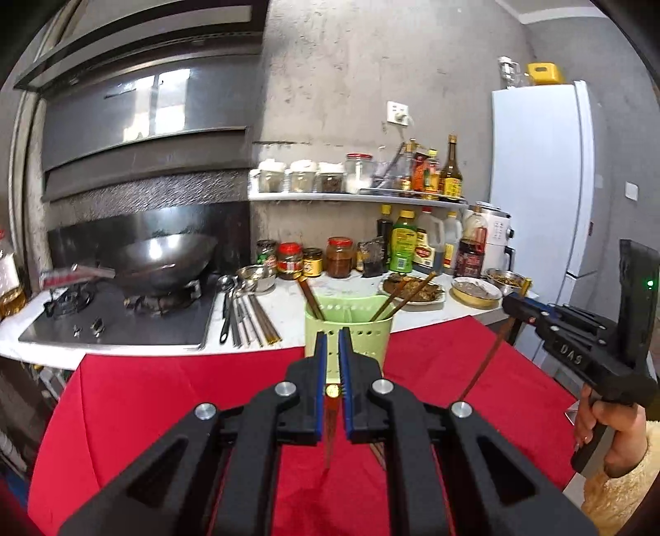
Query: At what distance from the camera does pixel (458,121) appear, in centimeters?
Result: 86.1 cm
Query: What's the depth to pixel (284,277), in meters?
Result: 0.844 m
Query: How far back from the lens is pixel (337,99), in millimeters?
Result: 723 mm
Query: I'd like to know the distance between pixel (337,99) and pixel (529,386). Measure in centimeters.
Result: 99.1 cm
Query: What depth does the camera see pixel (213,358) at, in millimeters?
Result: 444 mm
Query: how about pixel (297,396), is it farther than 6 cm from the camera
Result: yep
